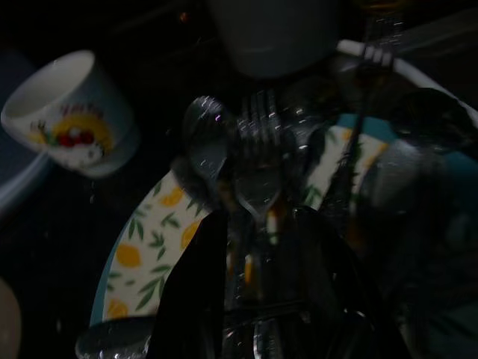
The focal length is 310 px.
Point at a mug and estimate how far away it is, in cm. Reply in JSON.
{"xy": [67, 112], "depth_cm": 23.0}
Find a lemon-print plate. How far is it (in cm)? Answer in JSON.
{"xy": [160, 228], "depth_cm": 19.3}
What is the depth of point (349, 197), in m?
0.152
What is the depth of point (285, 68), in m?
0.276
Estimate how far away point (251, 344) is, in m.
0.107
